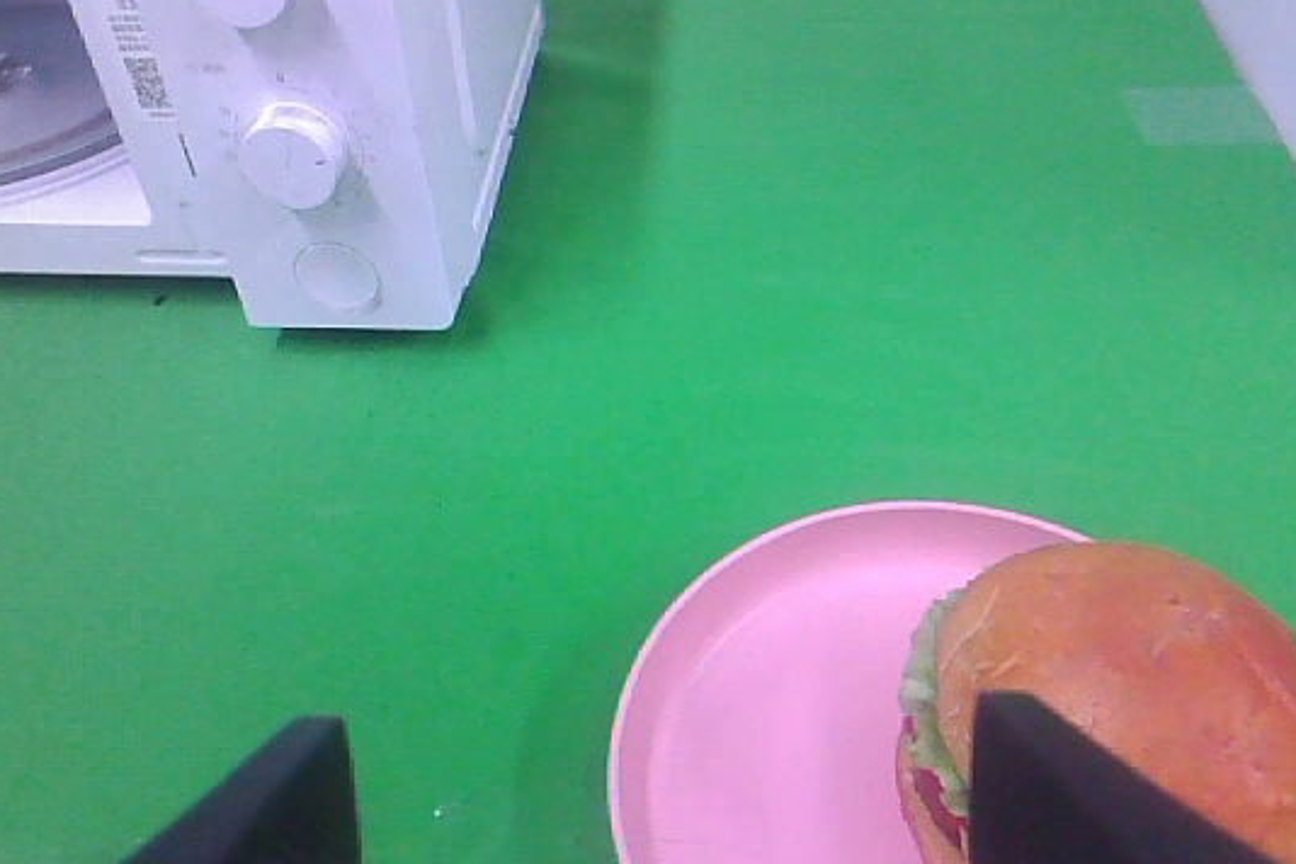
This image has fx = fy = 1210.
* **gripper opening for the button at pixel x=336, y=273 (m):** 0.035
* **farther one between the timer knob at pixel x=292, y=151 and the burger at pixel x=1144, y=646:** timer knob
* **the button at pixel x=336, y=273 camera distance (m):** 0.508
